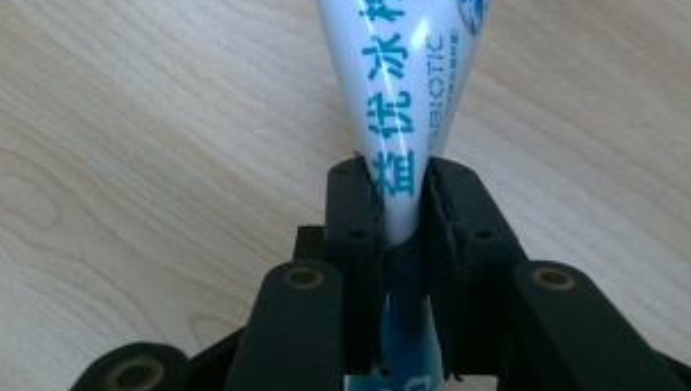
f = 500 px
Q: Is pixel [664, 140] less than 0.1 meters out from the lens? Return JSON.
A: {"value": false}
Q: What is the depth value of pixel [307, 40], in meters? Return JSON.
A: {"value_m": 0.160}
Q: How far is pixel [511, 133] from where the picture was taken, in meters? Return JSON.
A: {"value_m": 0.160}
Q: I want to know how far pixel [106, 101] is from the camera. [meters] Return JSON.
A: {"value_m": 0.159}
